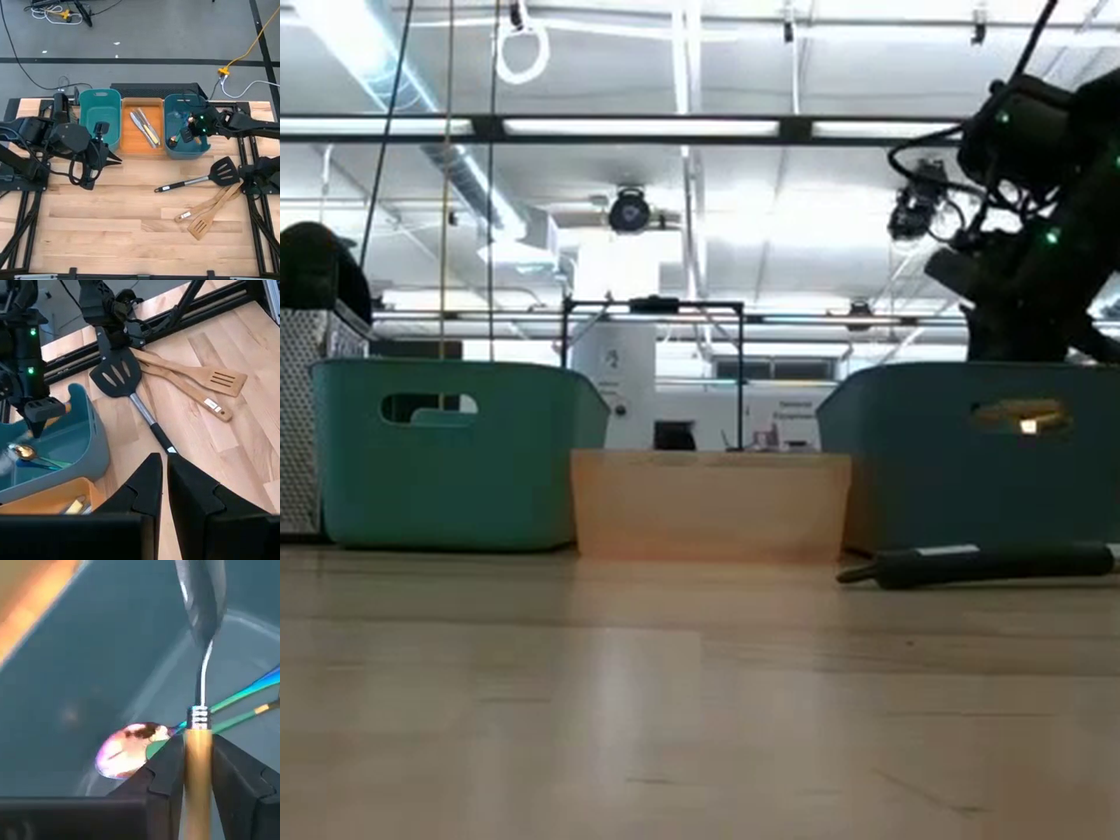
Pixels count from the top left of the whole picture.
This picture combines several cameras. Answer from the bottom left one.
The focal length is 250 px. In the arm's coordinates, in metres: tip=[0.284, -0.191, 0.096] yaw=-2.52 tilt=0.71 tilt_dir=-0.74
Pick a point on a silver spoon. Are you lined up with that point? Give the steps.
Silver spoon: at (202, 595)
Going straight down, the gripper lands at: (199, 744)
Error right in the image ≈ 0.005 m
Error up in the image ≈ 0.055 m
Image right, in the arm's axes = (cos(yaw), sin(yaw)) = (cos(-2.52), sin(-2.52)) = (-0.813, -0.582)
Image up, in the arm's axes = (-sin(yaw), cos(yaw)) = (0.582, -0.813)
Move = error right · image right + error up · image up = 0.005 · (-0.813, -0.582) + 0.055 · (0.582, -0.813) = (0.028, -0.048) m
Goal = tip + move = (0.284, -0.191) + (0.028, -0.048) = (0.312, -0.239) m
Distance to move = √(0.028² + (-0.048)²) = 0.056 m
Lined up (within 0.02 m)? 0.056 ≥ 0.02, so no
